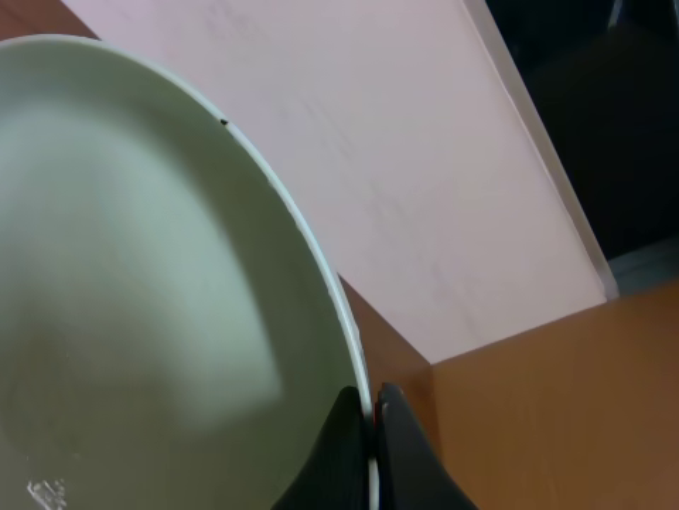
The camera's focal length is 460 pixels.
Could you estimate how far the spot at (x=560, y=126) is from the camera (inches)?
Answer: roughly 26.8in
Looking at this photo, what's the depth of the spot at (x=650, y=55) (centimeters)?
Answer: roughly 61.2cm
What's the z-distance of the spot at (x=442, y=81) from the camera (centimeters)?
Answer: roughly 55.5cm
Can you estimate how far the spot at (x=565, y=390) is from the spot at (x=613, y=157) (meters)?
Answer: roughly 0.382m
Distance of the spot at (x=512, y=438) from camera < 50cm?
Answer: no
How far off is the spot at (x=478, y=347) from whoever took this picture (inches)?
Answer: roughly 34.8in
